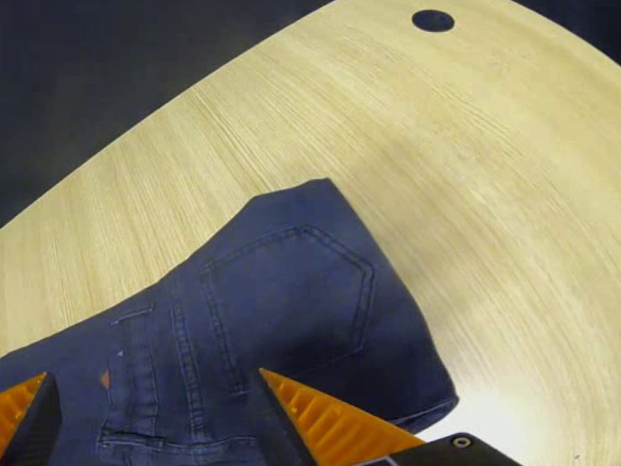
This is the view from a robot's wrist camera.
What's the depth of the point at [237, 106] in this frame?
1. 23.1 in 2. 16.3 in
2
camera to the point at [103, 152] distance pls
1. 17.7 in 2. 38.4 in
1
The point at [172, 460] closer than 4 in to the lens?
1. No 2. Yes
1
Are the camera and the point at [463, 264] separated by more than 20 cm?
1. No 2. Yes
2
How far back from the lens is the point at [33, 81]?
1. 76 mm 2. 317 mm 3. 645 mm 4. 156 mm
2
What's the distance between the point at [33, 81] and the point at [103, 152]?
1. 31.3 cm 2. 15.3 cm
2
